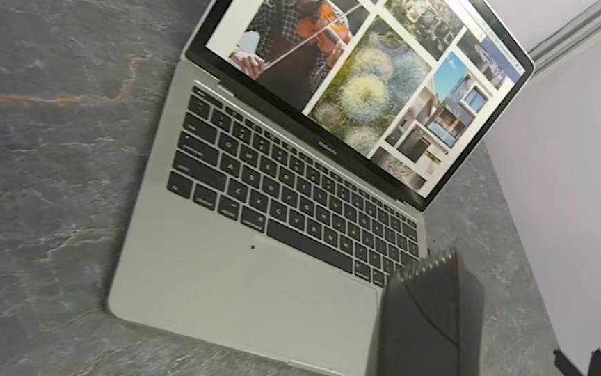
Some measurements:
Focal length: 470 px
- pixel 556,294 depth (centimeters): 71.4
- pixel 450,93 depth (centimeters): 49.0
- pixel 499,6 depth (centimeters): 69.6
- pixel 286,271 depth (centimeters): 39.1
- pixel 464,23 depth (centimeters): 45.6
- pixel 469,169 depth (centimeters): 72.7
